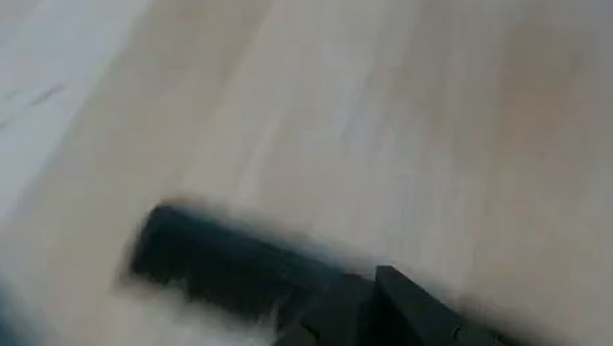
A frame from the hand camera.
Seen from the camera, the point at (281, 319) lies at a depth of 116 mm.
The z-distance from the camera to the point at (252, 228) is 131 mm.
Along the camera's viewing axis, the point at (402, 178) is 136 mm out.
Between the point at (465, 185) and the point at (402, 178), the distance is 19 mm.
Seen from the camera, the point at (295, 314) lies at a depth of 117 mm.
Taking depth into account, the point at (252, 228) and the point at (295, 314) are 29 mm apart.
Straight-line distance, the point at (281, 319) to the point at (535, 129): 101 mm.
